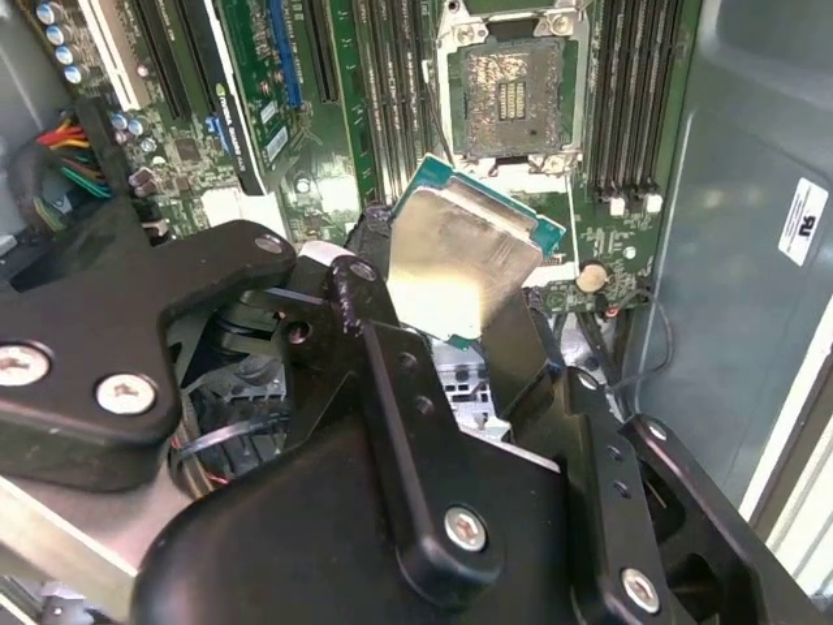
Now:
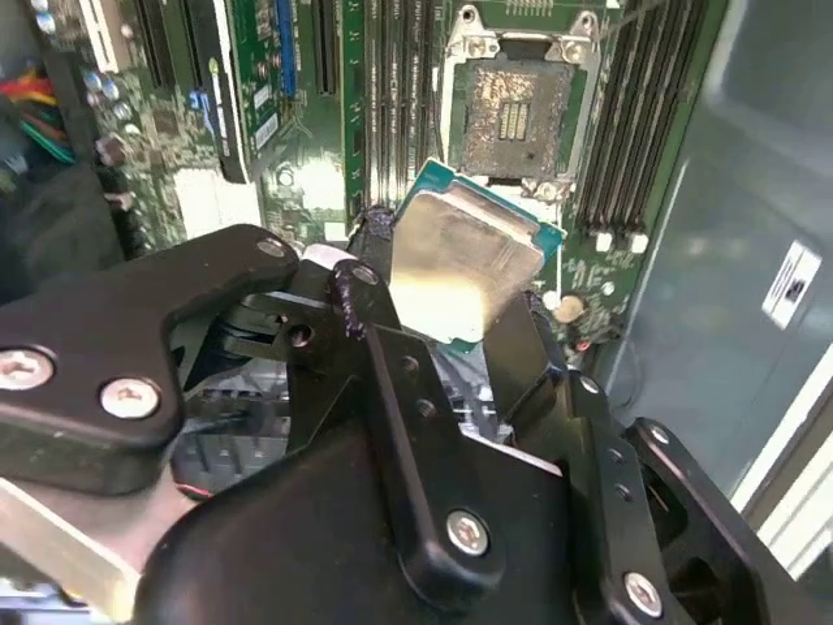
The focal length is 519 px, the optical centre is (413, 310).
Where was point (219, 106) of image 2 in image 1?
[230, 126]
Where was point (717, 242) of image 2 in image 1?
[732, 192]
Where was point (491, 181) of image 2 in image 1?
[498, 162]
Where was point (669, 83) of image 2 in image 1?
[662, 40]
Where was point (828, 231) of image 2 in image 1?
[831, 161]
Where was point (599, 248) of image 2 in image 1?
[614, 213]
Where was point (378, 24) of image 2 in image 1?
[368, 27]
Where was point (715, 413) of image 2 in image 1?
[745, 360]
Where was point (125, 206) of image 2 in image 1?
[161, 232]
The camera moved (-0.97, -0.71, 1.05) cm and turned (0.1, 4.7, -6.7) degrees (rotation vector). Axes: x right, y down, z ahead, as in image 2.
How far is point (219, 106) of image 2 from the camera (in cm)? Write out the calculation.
In image 1: (230, 126)
Lens distortion: small
Without the rotation = (230, 126) rotated by (-0.1, -4.7, 6.7) degrees = (205, 98)
Parallax in x = 205 - 219 = -14 px
Pixels from centre = 205 - 413 = -208 px
Depth = (focal length * move right - pixels from centre * move ahead) / parallax = (519 * (-0.97) - (-208) * 1.05) / (-14) = (-503.43 - (-218.4)) / (-14) = -285.03 / (-14) = 20.4 cm
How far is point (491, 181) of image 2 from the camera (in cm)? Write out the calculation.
In image 1: (498, 162)
Lens distortion: small
Without the rotation = (498, 162) rotated by (-0.1, -4.7, 6.7) degrees = (471, 173)
Parallax in x = 471 - 491 = -20 px
Pixels from centre = 471 - 413 = 58 px
Depth = (focal length * move right - pixels from centre * move ahead) / parallax = (519 * (-0.97) - 58 * 1.05) / (-20) = (-503.43 - 60.9) / (-20) = -564.33 / (-20) = 28.2 cm
